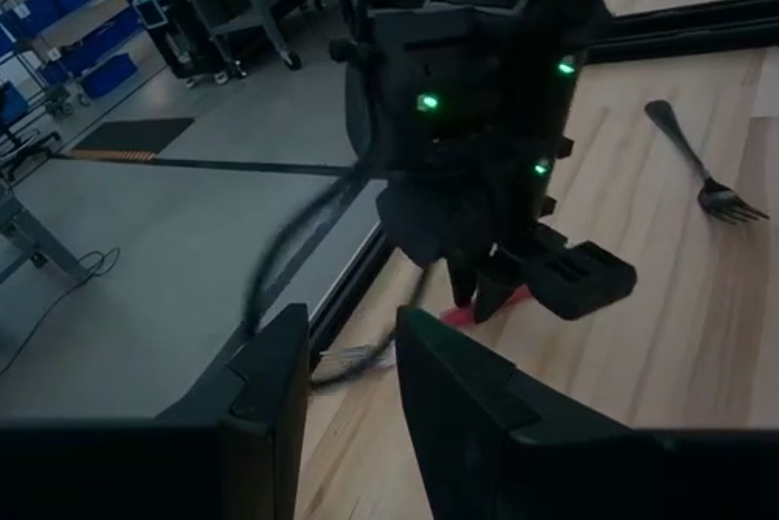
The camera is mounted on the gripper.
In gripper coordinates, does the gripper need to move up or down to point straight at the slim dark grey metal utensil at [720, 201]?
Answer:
To aim directly at the slim dark grey metal utensil at [720, 201], the end effector must shift, in its own frame, down.
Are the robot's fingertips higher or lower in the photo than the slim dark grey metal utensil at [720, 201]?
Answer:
The robot's fingertips are lower in the photo.
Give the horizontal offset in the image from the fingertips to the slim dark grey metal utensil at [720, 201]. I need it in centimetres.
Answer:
Roughly 29.3 centimetres right.
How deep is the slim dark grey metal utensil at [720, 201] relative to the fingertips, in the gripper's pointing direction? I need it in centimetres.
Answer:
The slim dark grey metal utensil at [720, 201]: 26.8 centimetres.
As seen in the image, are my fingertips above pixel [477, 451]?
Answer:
Yes.
